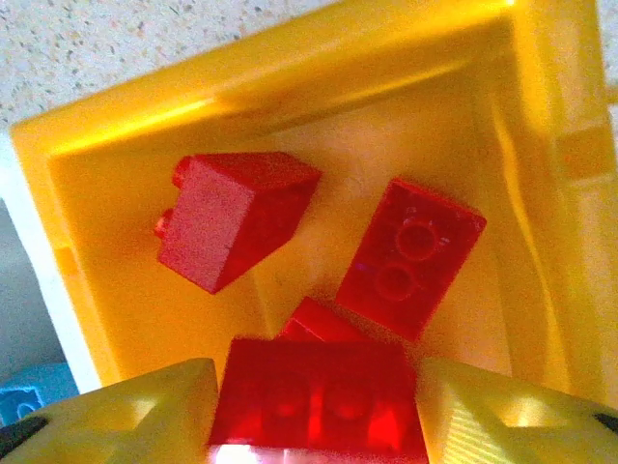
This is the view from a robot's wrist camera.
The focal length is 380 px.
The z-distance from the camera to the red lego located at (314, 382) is 9.0 centimetres.
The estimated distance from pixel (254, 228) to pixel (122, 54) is 11.7 centimetres.
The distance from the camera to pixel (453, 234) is 11.4 centimetres.
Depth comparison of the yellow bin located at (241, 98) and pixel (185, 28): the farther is pixel (185, 28).
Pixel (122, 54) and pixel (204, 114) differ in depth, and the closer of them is pixel (204, 114).
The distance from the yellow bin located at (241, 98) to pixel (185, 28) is 9.9 centimetres.
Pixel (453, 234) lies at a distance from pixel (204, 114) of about 7.8 centimetres.
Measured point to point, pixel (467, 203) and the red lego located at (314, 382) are 8.4 centimetres apart.
